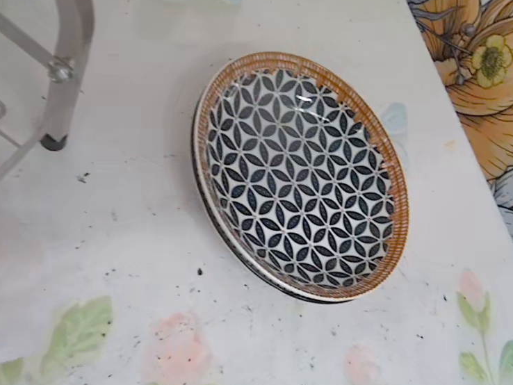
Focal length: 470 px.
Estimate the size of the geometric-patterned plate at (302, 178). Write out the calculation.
Actual size ≈ 20.0 cm
Opposite edges: (240, 58), (358, 296)
Size in pixels = √((358 - 240)² + (296 - 58)²) = 266 px
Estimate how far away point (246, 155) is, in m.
0.38
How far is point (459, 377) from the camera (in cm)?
45.1
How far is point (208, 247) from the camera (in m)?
0.35
